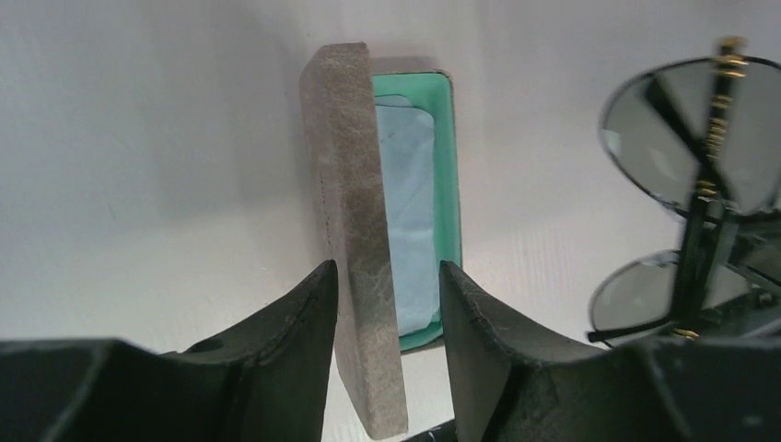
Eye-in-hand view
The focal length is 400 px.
distance gripper fingertips→the light blue cloth at (405,123)? Answer: Around 111 mm
